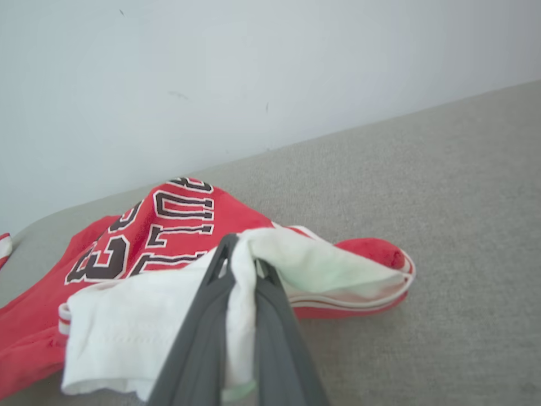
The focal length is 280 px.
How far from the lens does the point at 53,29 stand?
0.44 m

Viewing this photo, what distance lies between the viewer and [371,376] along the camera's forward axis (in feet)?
0.50

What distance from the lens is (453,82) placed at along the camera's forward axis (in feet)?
1.61

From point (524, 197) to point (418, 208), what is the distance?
7.1 centimetres

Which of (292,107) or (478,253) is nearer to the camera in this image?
(478,253)

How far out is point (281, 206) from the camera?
0.908ft

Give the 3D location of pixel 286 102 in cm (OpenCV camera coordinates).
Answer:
(3.0, -19.3, 53.8)

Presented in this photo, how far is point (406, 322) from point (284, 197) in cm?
15.6

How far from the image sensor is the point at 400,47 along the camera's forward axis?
0.46 m

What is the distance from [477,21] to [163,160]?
2.111 ft

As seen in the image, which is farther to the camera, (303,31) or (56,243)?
(303,31)

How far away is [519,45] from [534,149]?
331 millimetres

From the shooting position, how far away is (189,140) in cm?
61.3

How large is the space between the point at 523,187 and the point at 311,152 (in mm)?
198

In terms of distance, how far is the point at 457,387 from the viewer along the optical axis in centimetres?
14.1

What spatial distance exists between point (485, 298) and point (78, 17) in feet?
2.13

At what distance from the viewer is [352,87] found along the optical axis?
0.51 meters

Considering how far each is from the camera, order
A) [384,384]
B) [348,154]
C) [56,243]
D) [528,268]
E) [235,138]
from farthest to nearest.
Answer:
1. [235,138]
2. [56,243]
3. [348,154]
4. [528,268]
5. [384,384]

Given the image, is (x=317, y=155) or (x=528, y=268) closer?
(x=528, y=268)

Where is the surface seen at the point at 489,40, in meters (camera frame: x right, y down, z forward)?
(0.343, -0.255, 0.445)

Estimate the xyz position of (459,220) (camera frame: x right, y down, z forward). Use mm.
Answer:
(136, 13, 210)

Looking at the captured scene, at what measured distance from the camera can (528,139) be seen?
0.843 feet

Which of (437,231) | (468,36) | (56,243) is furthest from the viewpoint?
(468,36)
